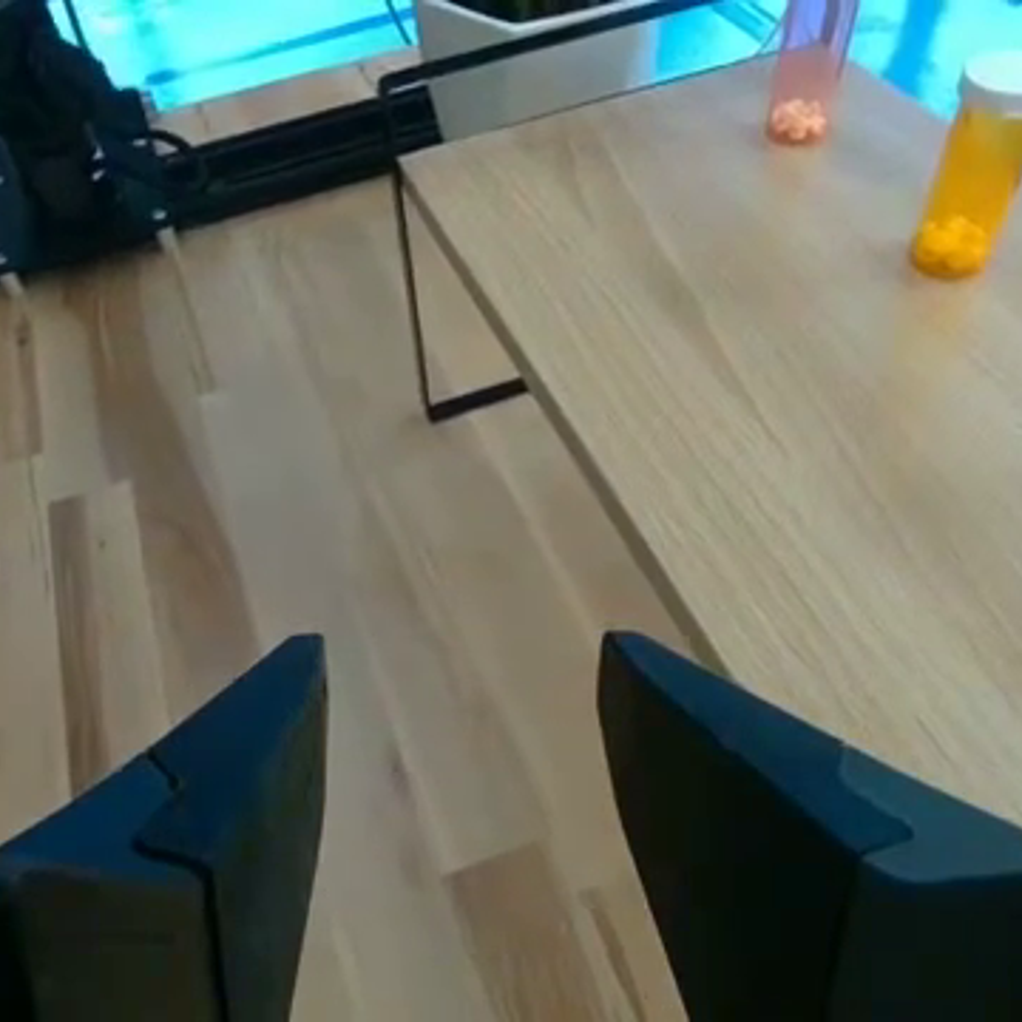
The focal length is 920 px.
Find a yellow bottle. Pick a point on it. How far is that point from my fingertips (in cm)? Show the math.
Where the fingertips would meet: pixel (478, 669), depth ~ 10.9 cm
Yellow bottle: pixel (1017, 80), depth ~ 25.1 cm
Ahead = object depth - fingertip depth = 25.1 - 10.9 = 14.2 cm
Right of the fingertips ~ 16.3 cm
Down from the fingertips ~ -13.7 cm
Total distance = sqrt(ahead**2 + right**2 + down**2) = sqrt(14.2**2 + 16.3**2 + (-13.7)**2) = 25.6 cm
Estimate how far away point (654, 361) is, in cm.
28.3
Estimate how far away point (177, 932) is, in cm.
5.3
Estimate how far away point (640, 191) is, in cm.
34.2
